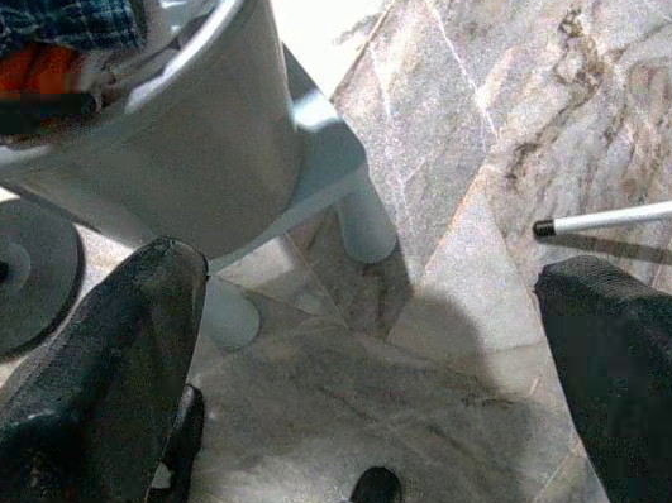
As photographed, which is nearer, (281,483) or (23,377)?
(23,377)

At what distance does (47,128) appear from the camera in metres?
0.288

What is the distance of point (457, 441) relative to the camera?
755mm

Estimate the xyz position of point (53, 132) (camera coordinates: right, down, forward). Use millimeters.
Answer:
(-163, -69, 290)

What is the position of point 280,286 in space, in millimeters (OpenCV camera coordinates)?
(-94, 59, 863)

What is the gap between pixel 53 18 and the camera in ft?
0.876

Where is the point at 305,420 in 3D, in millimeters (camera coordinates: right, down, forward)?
(-47, 263, 793)

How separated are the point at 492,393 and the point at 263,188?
1.569ft

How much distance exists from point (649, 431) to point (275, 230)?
0.571 metres

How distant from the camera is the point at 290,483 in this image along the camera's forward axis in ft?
2.521

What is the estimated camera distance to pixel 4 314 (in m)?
0.902

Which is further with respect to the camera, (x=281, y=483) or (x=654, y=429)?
(x=281, y=483)

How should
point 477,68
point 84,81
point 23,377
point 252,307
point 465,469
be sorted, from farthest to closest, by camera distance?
point 477,68 → point 252,307 → point 465,469 → point 84,81 → point 23,377

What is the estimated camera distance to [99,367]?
6.1 centimetres

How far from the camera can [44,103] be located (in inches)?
10.91

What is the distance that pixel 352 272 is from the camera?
85.2 centimetres

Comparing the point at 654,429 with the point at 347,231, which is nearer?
the point at 654,429

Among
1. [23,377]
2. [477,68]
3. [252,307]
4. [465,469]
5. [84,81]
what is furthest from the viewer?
[477,68]

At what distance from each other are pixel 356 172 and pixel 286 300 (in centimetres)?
31.2

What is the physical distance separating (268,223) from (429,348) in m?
0.353

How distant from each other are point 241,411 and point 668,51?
0.957 meters

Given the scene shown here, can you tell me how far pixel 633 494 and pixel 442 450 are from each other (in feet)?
2.414

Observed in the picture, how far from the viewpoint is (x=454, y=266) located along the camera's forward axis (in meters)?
0.833
